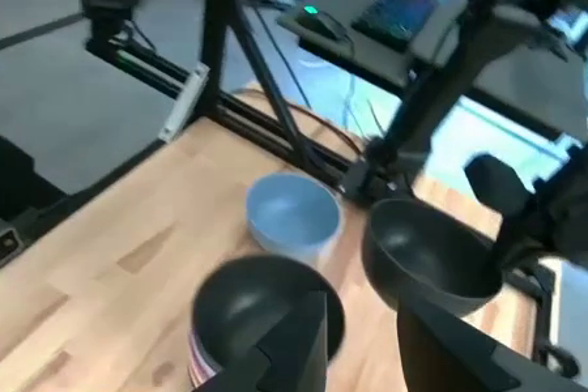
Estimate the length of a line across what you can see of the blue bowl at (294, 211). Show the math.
Real size ≈ 14.6 cm
Opposite edges: (247, 202), (338, 228)
Size in the image = √((338 − 247)² + (228 − 202)²) = 95 px
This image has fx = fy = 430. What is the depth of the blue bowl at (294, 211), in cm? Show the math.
Depth = focal length × real size / size in the image = 430 × 14.6 / 95 = 66.1 cm
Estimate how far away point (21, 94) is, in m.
1.876
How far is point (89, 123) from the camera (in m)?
1.892
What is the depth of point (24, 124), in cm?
178.0
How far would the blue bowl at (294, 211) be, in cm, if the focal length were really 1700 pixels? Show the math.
Depth = focal length × real size / size in the image = 1700 × 14.6 / 95 = 261.3 cm
